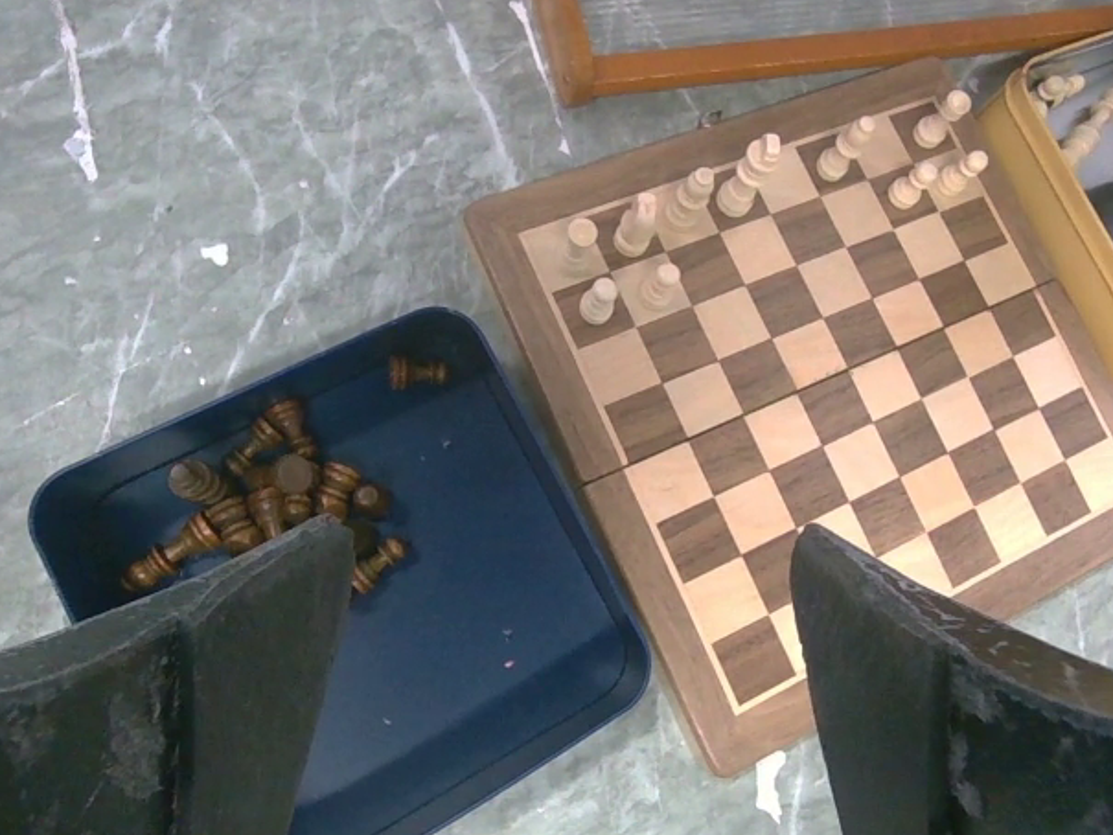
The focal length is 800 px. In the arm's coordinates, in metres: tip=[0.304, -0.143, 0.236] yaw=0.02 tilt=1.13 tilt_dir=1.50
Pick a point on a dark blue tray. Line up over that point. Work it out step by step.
Dark blue tray: at (492, 664)
Spot straight below the gripper: (493, 589)
Gap right in the picture: about 0.001 m
Gap up in the picture: about -0.034 m
Picture right, in the arm's axes = (cos(yaw), sin(yaw)) = (cos(0.02), sin(0.02)) = (1.000, 0.020)
Picture up, in the arm's axes = (-sin(yaw), cos(yaw)) = (-0.020, 1.000)
Move = gap right * picture right + gap up * picture up = 0.001 * (1.000, 0.020) + (-0.034) * (-0.020, 1.000) = (0.002, -0.034) m
Target = tip + move = (0.304, -0.143) + (0.002, -0.034) = (0.306, -0.177) m
Length of the move = sqrt(0.002^2 + (-0.034)^2) = 0.034 m
Lined up already (within 0.02 m)? 0.034 >= 0.02, so no
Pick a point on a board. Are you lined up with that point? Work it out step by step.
Board: at (860, 390)
Spot straight below the gripper: (493, 589)
Gap right in the picture: about 0.175 m
Gap up in the picture: about 0.100 m
Picture right, in the arm's axes = (cos(yaw), sin(yaw)) = (cos(0.02), sin(0.02)) = (1.000, 0.020)
Picture up, in the arm's axes = (-sin(yaw), cos(yaw)) = (-0.020, 1.000)
Move = gap right * picture right + gap up * picture up = 0.175 * (1.000, 0.020) + 0.100 * (-0.020, 1.000) = (0.173, 0.104) m
Target = tip + move = (0.304, -0.143) + (0.173, 0.104) = (0.477, -0.039) m
Length of the move = sqrt(0.173^2 + 0.104^2) = 0.202 m
Lined up (within 0.02 m)? 0.202 >= 0.02, so no
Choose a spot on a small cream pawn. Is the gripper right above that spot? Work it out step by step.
Small cream pawn: at (639, 225)
Spot straight below the gripper: (493, 589)
Gap right in the picture: about 0.054 m
Gap up in the picture: about 0.158 m
Picture right, in the arm's axes = (cos(yaw), sin(yaw)) = (cos(0.02), sin(0.02)) = (1.000, 0.020)
Picture up, in the arm's axes = (-sin(yaw), cos(yaw)) = (-0.020, 1.000)
Move = gap right * picture right + gap up * picture up = 0.054 * (1.000, 0.020) + 0.158 * (-0.020, 1.000) = (0.051, 0.159) m
Target = tip + move = (0.304, -0.143) + (0.051, 0.159) = (0.355, 0.016) m
Length of the move = sqrt(0.051^2 + 0.159^2) = 0.167 m
Lined up (within 0.02 m)? 0.167 >= 0.02, so no
